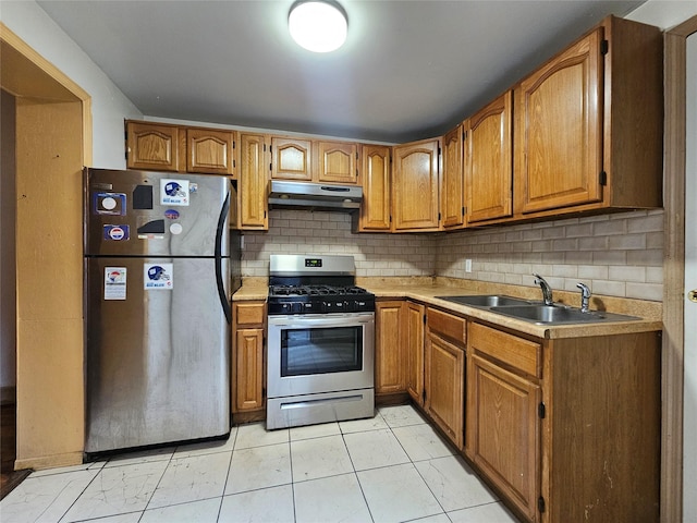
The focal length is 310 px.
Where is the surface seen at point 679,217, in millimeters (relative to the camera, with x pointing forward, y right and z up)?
(1260, 1364, 182)

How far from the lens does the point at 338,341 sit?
2234 millimetres

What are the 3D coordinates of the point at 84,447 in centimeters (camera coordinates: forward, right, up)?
(175, -151, -106)

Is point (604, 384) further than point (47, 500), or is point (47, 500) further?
point (47, 500)

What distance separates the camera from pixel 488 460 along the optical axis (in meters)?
1.51

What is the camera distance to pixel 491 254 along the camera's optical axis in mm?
2408

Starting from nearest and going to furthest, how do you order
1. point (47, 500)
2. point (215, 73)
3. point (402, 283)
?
point (47, 500)
point (215, 73)
point (402, 283)

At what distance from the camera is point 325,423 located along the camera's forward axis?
7.20ft

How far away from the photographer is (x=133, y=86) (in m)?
2.10

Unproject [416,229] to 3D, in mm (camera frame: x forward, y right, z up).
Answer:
(2641, 589, 278)

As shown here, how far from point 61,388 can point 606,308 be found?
2970 millimetres

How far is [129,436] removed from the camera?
180 centimetres

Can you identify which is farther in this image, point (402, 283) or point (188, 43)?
point (402, 283)

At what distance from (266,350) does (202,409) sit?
51 cm

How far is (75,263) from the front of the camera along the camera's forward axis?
68.2 inches

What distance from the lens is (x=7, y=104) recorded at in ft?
7.86

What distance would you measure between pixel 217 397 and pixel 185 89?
6.85ft

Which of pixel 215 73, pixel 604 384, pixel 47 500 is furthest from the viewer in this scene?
pixel 215 73

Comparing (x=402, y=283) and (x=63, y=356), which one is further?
(x=402, y=283)

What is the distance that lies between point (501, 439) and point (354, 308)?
1168mm

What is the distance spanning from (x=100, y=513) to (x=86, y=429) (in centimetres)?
54

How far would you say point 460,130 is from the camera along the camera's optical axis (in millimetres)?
2242

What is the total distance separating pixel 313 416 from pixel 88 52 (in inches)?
104
